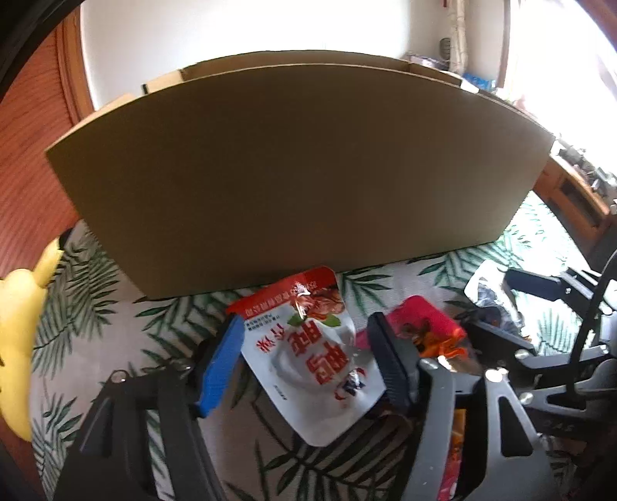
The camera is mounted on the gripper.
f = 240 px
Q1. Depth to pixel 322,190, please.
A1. That's 9.6cm.

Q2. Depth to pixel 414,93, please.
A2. That's 6.4cm.

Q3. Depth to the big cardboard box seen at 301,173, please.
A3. That's 8.7cm.

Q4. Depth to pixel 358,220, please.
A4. That's 11.6cm.

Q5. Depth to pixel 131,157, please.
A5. That's 6.2cm.

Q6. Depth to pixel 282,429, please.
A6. That's 9.5cm.

